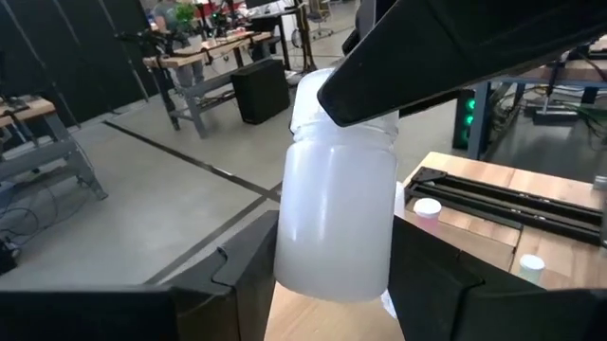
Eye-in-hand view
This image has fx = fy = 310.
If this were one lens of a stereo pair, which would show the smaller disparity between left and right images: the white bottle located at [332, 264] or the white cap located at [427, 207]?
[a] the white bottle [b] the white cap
b
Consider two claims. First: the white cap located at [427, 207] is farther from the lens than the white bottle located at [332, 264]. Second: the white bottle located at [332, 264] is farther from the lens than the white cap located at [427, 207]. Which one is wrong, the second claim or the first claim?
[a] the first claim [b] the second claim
b
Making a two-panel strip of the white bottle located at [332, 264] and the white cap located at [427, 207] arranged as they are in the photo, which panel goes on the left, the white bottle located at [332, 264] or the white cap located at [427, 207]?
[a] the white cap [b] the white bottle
b
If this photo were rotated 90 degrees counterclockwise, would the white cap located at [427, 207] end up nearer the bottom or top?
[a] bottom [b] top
b
